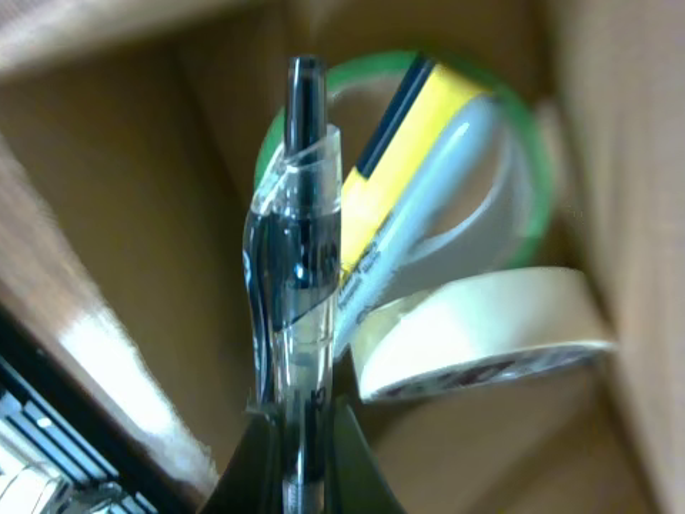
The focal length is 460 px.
Q: distance between pixel x=96, y=89 and pixel x=437, y=26?
(A) 11.6 centimetres
(B) 5.6 centimetres
A
What's the spatial distance between pixel x=304, y=36 and pixel x=63, y=152?
(A) 9.8 centimetres
(B) 4.5 centimetres
A
Based on this photo, what's the distance between pixel x=166, y=259 and pixel x=157, y=426?
(A) 21.4 centimetres
(B) 37.2 centimetres
A
How far into the scene is pixel x=437, y=26, counting from the camera?
(A) 16.4 centimetres
(B) 11.0 centimetres
(C) 4.9 centimetres
(D) 7.4 centimetres
A
